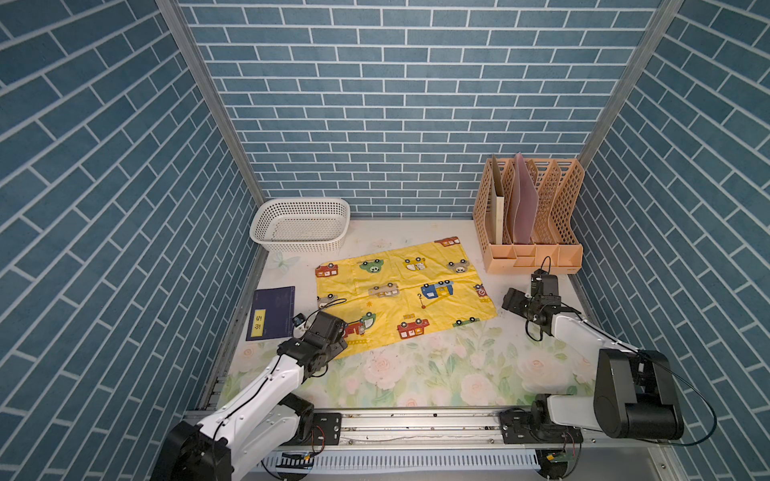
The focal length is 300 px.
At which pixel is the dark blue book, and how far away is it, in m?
(270, 318), 0.939 m
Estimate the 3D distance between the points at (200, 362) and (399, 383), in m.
0.564
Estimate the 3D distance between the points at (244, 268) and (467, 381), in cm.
84.9
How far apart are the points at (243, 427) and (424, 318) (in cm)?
59.1
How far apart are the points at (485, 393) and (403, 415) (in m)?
0.231
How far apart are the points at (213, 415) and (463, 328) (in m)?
0.685
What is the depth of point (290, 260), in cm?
109.6
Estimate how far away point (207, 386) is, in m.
0.864
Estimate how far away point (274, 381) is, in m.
0.525
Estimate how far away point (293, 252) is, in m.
1.099
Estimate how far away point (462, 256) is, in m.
1.111
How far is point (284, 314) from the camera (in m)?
0.952
